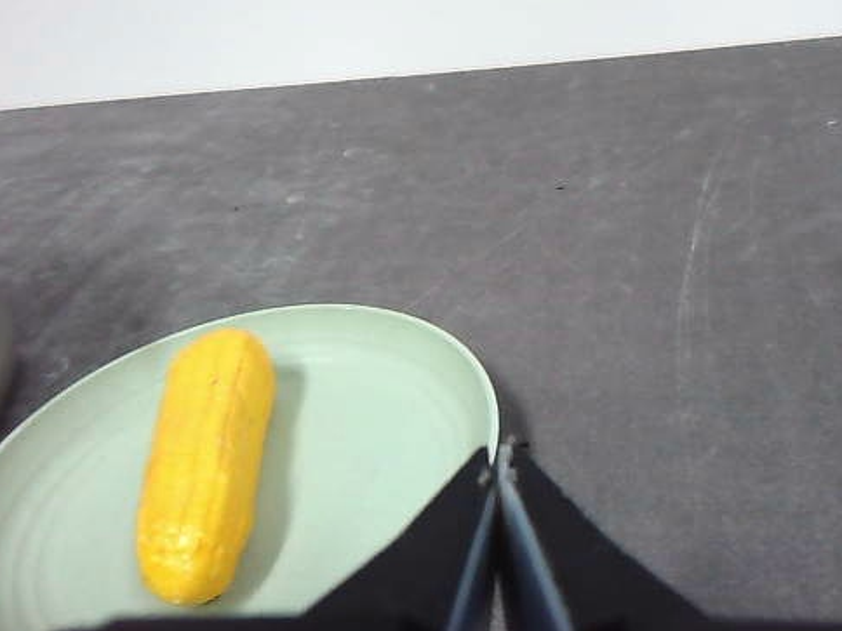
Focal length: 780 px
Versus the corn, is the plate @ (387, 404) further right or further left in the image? Right.
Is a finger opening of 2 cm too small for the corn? Yes.
